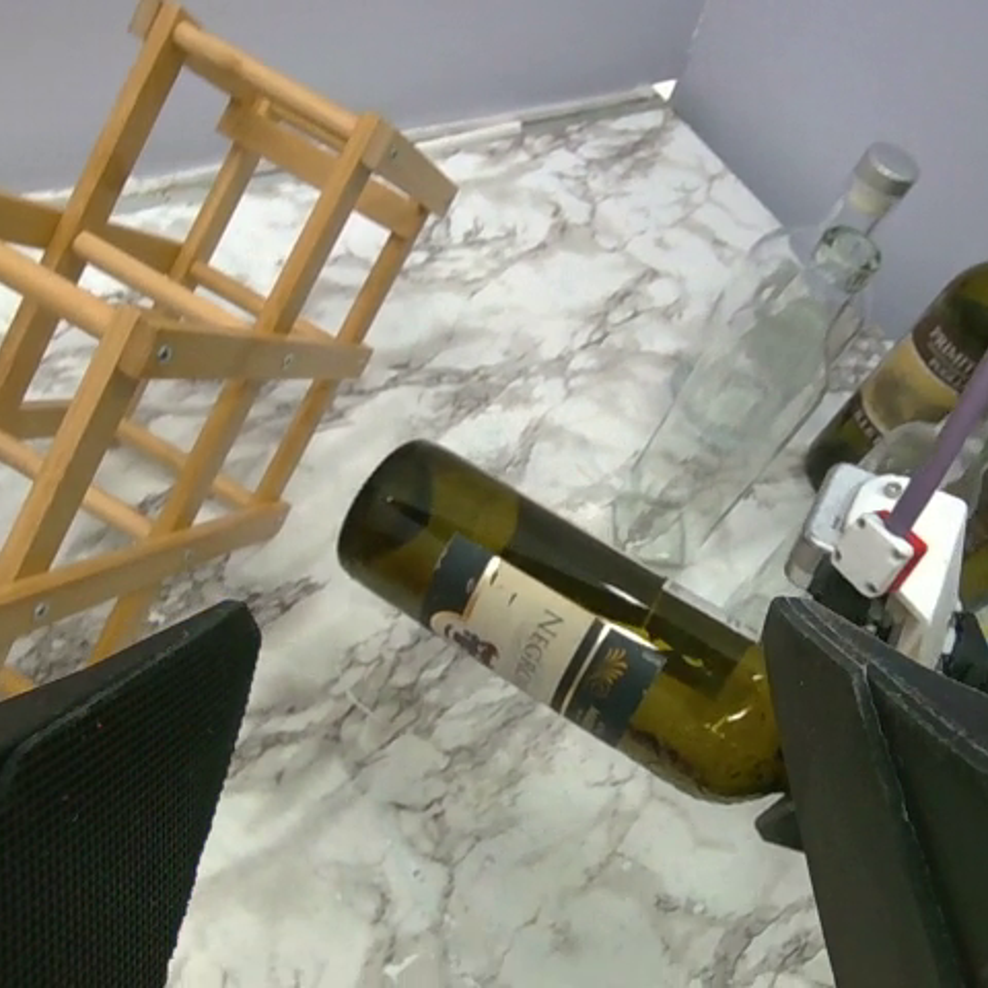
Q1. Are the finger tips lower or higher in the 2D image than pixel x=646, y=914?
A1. Higher

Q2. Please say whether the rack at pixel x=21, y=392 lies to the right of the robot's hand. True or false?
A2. False

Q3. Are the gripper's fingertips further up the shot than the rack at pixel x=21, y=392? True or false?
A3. False

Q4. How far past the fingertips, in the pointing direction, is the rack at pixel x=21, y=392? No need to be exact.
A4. Around 24 centimeters

